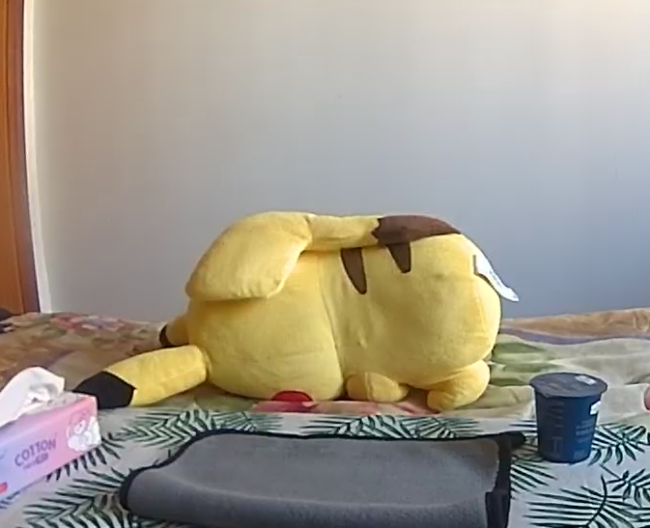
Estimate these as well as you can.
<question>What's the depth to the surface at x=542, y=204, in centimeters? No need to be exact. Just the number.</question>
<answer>172</answer>
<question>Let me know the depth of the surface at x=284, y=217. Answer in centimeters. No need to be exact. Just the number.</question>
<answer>87</answer>
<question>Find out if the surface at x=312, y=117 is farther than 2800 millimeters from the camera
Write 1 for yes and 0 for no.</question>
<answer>0</answer>
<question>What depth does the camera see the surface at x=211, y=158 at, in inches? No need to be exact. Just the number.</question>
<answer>76</answer>
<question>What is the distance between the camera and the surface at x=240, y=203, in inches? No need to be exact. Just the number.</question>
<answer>76</answer>
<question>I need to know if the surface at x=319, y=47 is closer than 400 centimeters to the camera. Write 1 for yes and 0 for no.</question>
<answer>1</answer>
